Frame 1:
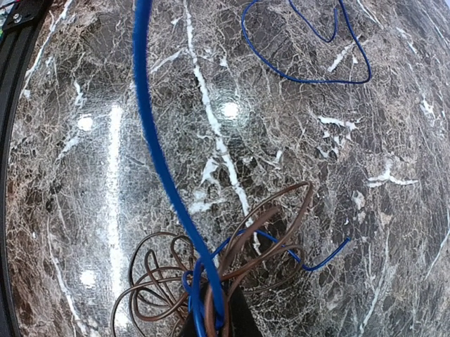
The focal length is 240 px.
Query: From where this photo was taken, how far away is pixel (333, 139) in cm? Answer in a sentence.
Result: That's 19.0 cm.
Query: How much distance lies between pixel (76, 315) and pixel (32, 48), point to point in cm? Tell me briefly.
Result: Straight line: 28.8 cm.
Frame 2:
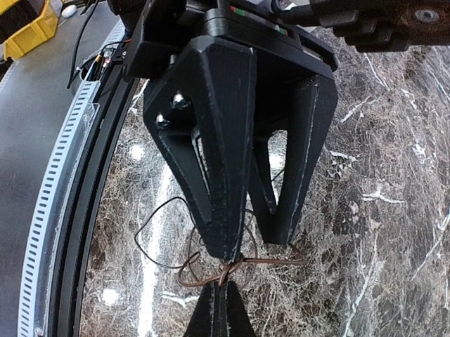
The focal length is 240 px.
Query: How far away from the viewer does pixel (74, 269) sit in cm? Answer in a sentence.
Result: Pixel (74, 269) sits about 26.5 cm away.
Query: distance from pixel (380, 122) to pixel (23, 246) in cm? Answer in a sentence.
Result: I get 58.4 cm.
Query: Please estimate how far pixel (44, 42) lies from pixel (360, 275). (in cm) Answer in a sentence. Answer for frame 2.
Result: It comes to 84.8 cm.
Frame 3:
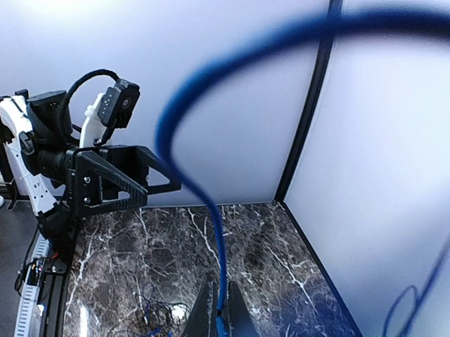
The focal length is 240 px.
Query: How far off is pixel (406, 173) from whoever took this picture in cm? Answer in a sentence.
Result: Pixel (406, 173) sits about 41.4 cm away.
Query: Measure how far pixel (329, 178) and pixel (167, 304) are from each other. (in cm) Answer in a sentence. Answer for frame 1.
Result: It comes to 16.4 cm.
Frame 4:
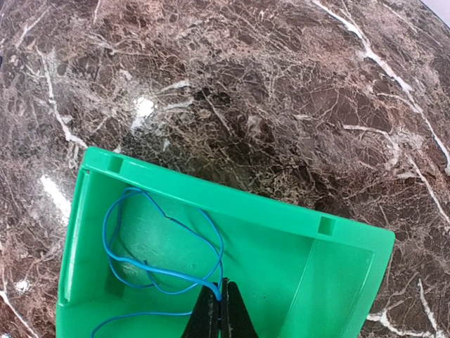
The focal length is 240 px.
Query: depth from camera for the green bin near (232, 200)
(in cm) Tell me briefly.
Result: Depth: 9.0 cm.
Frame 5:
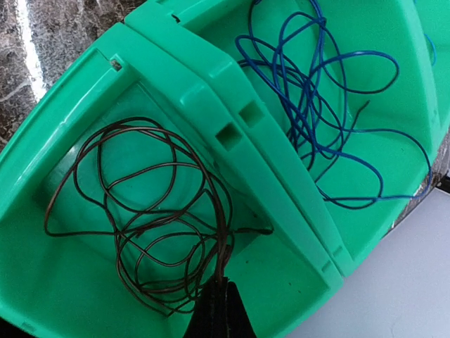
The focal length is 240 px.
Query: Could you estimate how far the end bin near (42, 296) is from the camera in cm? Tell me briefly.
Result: 7.9 cm.
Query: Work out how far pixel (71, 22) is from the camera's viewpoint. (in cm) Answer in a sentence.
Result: It's about 10.0 cm away.
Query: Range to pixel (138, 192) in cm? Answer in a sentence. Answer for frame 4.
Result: It's about 17.1 cm away.
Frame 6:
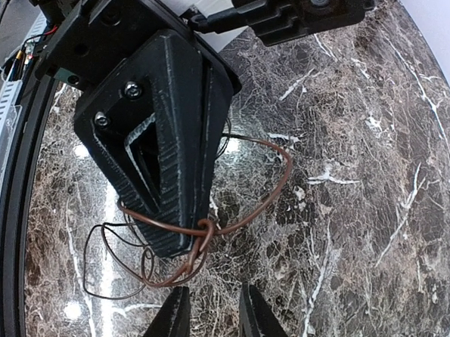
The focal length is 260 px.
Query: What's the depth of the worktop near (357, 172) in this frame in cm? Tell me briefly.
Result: Roughly 29.7 cm from the viewpoint.
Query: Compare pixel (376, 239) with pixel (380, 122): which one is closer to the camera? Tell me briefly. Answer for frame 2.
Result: Pixel (376, 239), by the look of it.
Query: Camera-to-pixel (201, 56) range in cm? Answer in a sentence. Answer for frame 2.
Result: The camera is 6.7 cm from pixel (201, 56).
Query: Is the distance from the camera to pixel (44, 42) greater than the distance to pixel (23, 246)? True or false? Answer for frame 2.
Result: true
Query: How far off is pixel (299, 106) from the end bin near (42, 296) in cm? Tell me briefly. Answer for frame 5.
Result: Best guess: 18.6 cm.
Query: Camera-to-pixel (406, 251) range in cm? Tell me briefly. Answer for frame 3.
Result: Roughly 39.6 cm.
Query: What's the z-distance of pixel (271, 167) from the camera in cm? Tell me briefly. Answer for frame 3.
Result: Depth: 86.9 cm.
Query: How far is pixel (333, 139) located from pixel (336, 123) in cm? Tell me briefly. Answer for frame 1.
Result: ~1.6 cm
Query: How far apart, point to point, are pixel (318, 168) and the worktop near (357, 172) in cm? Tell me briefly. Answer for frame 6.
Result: Straight line: 5.4 cm.
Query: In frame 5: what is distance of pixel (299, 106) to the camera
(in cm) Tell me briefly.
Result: Approximately 15.5 cm.
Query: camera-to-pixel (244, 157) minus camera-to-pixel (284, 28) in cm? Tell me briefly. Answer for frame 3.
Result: Roughly 22.2 cm.
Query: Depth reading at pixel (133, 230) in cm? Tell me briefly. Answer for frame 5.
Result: 14.7 cm or so.
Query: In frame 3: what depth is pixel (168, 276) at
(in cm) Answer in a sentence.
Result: It's 56.9 cm away.
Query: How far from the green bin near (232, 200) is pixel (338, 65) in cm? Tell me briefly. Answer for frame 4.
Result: About 15.7 cm, straight-line.
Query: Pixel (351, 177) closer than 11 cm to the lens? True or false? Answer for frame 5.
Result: false
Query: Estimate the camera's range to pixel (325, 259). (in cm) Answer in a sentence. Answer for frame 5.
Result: It's 10.5 cm away.
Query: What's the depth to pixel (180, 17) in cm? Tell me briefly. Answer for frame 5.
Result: Somewhere near 8.2 cm.
